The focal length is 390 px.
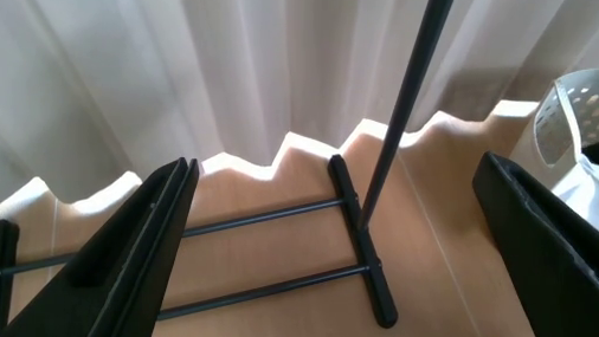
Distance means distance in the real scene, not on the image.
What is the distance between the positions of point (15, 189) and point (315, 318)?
700 millimetres

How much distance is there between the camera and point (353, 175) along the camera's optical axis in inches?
37.60

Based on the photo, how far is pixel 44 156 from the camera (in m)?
0.748

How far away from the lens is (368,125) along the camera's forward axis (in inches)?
39.84

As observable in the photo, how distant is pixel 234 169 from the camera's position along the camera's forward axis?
0.957 m

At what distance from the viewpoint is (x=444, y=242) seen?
85.8 centimetres

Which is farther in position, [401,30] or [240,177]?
[240,177]

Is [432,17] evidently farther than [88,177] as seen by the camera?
No

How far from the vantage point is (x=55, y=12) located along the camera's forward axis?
47.2cm

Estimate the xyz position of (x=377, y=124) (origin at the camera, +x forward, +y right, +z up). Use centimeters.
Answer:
(101.2, 20.3, 11.4)

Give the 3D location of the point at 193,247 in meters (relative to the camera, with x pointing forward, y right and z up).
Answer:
(0.847, -0.229, -0.173)

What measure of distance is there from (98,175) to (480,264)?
851 millimetres

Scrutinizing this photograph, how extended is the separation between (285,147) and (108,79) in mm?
478

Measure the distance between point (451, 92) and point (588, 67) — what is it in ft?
1.205

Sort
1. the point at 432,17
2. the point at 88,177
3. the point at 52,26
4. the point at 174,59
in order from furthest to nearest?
1. the point at 88,177
2. the point at 174,59
3. the point at 52,26
4. the point at 432,17

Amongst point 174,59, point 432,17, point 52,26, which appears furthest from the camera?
point 174,59

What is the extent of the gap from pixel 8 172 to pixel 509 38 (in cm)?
107.5

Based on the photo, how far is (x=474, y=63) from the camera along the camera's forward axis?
0.877 meters

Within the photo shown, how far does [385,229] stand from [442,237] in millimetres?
128

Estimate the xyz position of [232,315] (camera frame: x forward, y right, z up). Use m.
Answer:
(0.769, -0.132, -0.293)

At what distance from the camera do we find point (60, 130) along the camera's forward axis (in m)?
0.724

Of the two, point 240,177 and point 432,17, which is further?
point 240,177

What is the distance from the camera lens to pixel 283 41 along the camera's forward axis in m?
0.729
